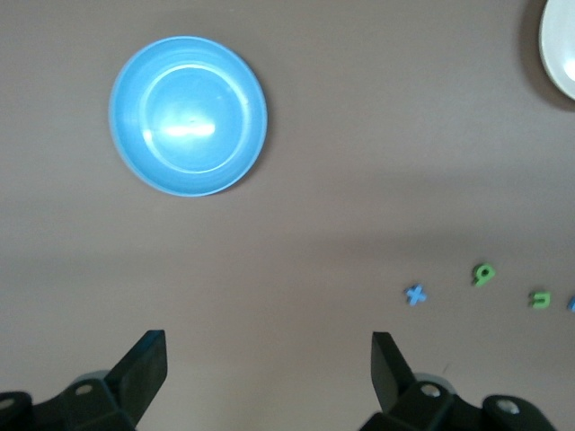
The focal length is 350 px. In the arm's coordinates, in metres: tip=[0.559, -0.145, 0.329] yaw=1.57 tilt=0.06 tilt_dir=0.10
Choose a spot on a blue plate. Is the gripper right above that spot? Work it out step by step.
Blue plate: at (187, 114)
Spot straight below the gripper: (281, 228)
Offset right in the picture ≈ -0.122 m
Offset up in the picture ≈ 0.158 m
Picture right, in the arm's axes = (cos(yaw), sin(yaw)) = (cos(1.57), sin(1.57)) = (0.001, 1.000)
Picture up, in the arm's axes = (-sin(yaw), cos(yaw)) = (-1.000, 0.001)
Move = offset right × picture right + offset up × picture up = -0.122 × (0.001, 1.000) + 0.158 × (-1.000, 0.001) = (-0.158, -0.122) m
Goal = tip + move = (0.559, -0.145) + (-0.158, -0.122) = (0.401, -0.267) m
Length of the move = √((-0.158)² + (-0.122)²) = 0.200 m
Lined up (within 0.02 m)? 0.200 ≥ 0.02, so no
